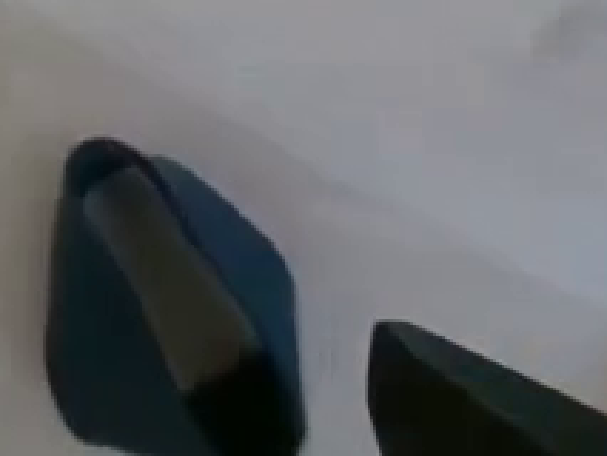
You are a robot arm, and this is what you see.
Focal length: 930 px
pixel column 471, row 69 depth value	0.16 meters
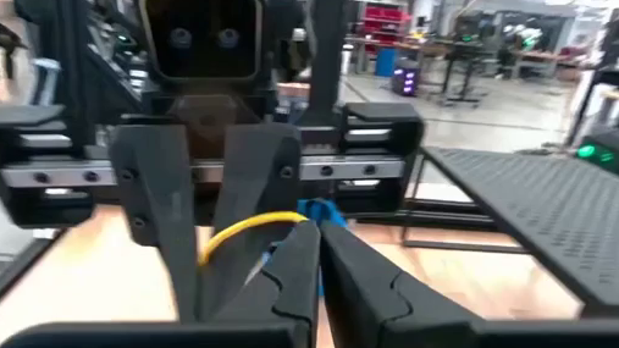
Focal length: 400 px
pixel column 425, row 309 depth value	0.06 meters
